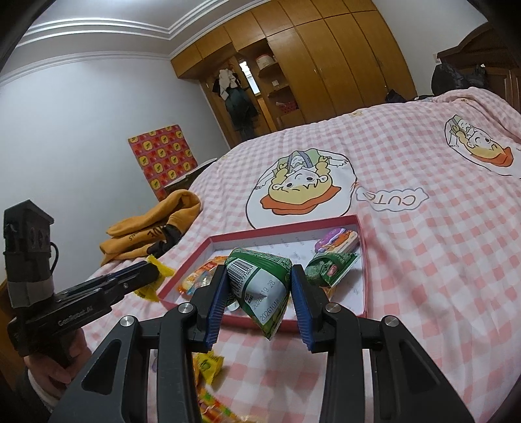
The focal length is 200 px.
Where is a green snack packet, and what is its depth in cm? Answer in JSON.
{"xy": [260, 292], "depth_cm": 10.5}
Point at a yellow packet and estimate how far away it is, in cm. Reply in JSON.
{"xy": [156, 263], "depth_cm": 18.1}
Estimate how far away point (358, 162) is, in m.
0.45
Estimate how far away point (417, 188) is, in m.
0.28
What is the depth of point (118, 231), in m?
0.58
